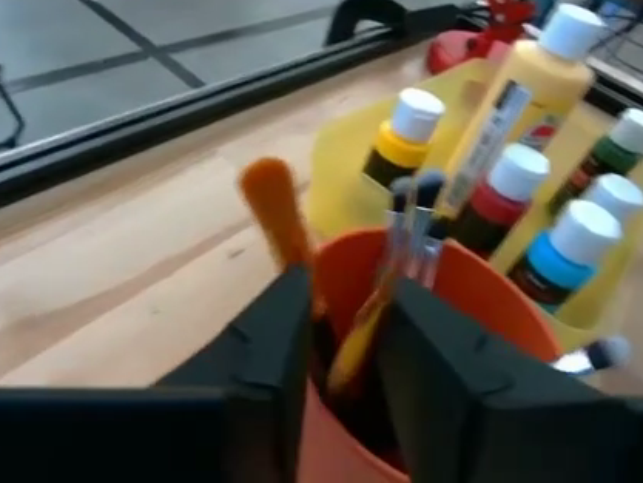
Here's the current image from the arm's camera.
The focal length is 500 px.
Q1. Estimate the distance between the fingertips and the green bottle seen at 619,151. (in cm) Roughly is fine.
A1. Roughly 35 cm.

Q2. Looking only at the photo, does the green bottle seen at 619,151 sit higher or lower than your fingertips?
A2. The green bottle seen at 619,151 is higher in the photo.

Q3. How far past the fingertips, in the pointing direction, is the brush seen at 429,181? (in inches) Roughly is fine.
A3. About 2 in, forward only.

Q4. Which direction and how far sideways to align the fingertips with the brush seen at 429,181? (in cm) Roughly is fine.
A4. It comes to 3 cm right.

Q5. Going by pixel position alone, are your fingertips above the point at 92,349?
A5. Yes.

